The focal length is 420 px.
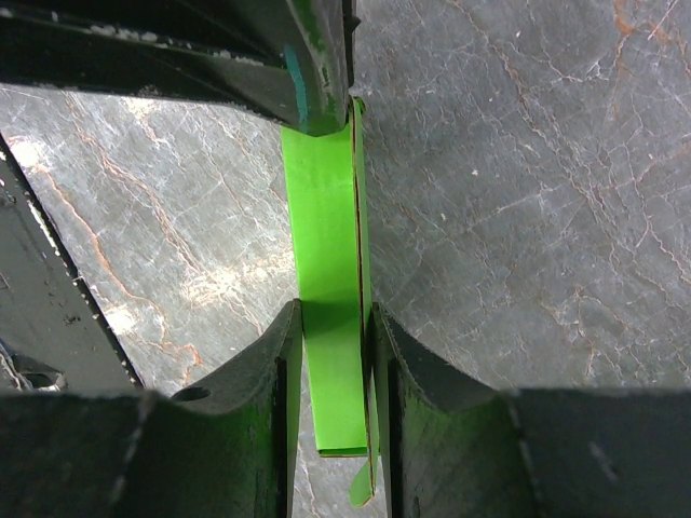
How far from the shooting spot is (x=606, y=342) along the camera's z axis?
9.05 inches

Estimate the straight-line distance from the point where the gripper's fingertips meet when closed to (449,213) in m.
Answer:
0.09

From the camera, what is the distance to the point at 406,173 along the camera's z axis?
8.19 inches

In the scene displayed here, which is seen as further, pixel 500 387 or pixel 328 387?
pixel 500 387

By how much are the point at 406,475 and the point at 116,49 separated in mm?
81

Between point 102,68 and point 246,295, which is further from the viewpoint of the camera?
point 246,295

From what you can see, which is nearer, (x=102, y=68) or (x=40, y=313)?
(x=102, y=68)

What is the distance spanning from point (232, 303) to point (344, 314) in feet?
0.37

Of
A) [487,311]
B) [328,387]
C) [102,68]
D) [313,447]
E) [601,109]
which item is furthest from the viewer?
[313,447]

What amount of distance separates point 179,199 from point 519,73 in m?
0.18

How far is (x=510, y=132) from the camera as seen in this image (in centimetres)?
20.0

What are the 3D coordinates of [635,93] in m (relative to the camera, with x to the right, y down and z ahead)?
(0.134, -0.076, 0.192)

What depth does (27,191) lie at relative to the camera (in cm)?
22.0

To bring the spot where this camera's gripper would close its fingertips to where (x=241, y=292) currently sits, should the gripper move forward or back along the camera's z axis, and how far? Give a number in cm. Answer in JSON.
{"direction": "forward", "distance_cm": 8.2}

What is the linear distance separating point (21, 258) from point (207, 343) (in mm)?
112

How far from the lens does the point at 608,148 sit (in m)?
0.20

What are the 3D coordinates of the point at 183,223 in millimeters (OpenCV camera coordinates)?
(-84, -19, 221)

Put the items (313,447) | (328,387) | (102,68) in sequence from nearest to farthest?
1. (102,68)
2. (328,387)
3. (313,447)

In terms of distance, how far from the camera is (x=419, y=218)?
0.21 meters

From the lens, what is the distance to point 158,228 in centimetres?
22.3

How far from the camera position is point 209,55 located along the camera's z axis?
0.07 metres

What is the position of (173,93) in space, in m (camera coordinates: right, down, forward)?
(-0.033, -0.033, 0.082)

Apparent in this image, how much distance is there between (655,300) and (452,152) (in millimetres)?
136

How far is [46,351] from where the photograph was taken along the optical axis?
247 mm

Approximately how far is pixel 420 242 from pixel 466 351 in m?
0.07

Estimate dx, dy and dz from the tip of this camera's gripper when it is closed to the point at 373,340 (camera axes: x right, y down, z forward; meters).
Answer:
(0.012, 0.008, -0.012)

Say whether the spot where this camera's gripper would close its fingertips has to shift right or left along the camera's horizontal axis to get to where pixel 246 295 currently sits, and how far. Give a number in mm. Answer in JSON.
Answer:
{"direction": "left", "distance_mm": 51}
